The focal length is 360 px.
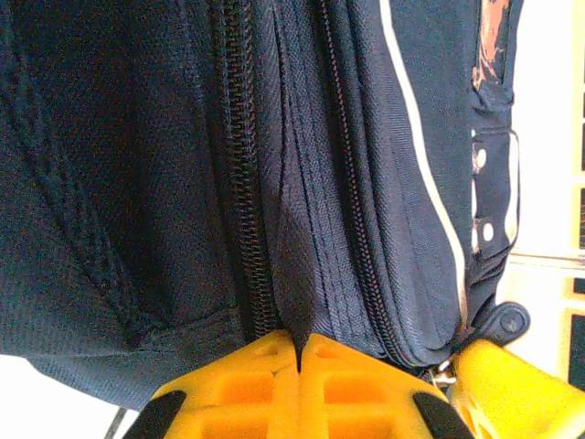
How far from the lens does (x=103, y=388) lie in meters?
0.099

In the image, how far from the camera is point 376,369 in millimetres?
72

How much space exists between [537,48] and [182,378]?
1.632 feet

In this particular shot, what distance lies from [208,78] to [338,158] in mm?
38

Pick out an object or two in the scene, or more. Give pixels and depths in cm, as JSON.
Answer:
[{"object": "zipper", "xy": [245, 202], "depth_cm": 8.6}]

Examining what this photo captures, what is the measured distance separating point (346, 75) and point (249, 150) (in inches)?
1.23

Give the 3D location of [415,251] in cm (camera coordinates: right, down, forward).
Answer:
(3.9, 0.9, 11.2)

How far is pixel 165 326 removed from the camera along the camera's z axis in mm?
89

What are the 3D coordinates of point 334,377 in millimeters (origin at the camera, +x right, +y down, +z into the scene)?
(8, 30, 71)

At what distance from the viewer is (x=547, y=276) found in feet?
2.468

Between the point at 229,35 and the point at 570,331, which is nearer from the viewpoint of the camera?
the point at 229,35

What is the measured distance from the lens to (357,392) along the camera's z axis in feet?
0.235

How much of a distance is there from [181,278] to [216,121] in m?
0.038

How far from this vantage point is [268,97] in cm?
7.9

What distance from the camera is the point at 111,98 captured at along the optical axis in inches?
3.08

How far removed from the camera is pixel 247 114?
3.10 inches

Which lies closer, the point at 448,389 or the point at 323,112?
the point at 323,112

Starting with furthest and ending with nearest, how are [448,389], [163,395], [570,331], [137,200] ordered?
[570,331], [448,389], [137,200], [163,395]
